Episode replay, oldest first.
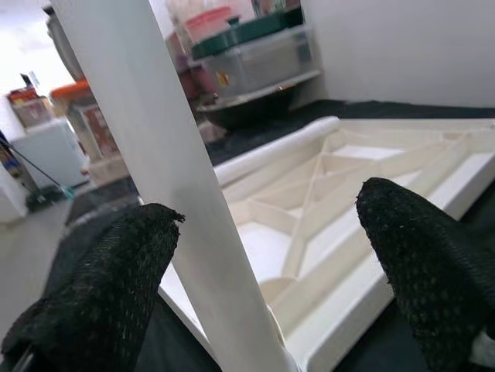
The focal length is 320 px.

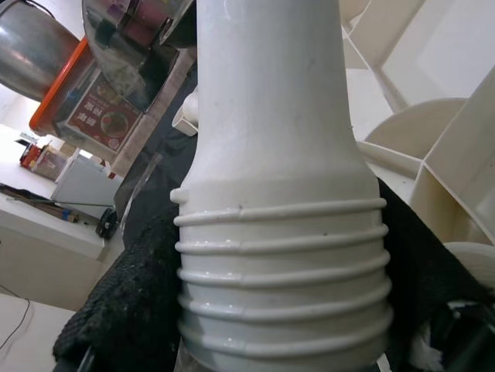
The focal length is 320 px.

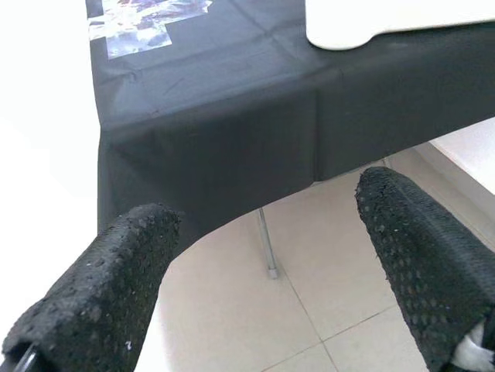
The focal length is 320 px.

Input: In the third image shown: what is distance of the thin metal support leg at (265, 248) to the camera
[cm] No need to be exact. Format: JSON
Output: {"result_cm": 91}
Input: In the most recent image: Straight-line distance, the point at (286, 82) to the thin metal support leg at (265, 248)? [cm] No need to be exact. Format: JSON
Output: {"result_cm": 69}
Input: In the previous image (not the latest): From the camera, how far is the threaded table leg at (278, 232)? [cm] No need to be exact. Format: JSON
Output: {"result_cm": 6}
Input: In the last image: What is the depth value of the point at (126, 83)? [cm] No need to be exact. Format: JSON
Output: {"result_cm": 28}
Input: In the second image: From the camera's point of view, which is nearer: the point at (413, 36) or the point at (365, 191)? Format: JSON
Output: {"result": "point at (365, 191)"}
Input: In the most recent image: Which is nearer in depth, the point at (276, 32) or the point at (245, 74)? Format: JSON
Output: {"result": "point at (245, 74)"}
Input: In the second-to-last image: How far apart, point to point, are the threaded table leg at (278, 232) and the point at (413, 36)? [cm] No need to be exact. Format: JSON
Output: {"result_cm": 24}
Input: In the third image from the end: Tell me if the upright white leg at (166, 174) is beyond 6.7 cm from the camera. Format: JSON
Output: {"result": true}
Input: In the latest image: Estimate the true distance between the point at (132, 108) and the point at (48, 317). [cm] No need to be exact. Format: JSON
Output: {"result_cm": 23}
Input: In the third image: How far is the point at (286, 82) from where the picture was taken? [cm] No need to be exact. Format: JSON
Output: {"result_cm": 27}
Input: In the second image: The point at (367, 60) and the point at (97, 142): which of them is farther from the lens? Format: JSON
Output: {"result": "point at (97, 142)"}
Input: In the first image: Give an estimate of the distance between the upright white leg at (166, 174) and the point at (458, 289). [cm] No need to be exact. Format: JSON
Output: {"result_cm": 9}
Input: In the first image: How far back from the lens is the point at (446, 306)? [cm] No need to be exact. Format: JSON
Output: {"result_cm": 6}
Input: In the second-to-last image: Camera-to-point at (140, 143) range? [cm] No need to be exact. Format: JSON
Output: {"result_cm": 106}
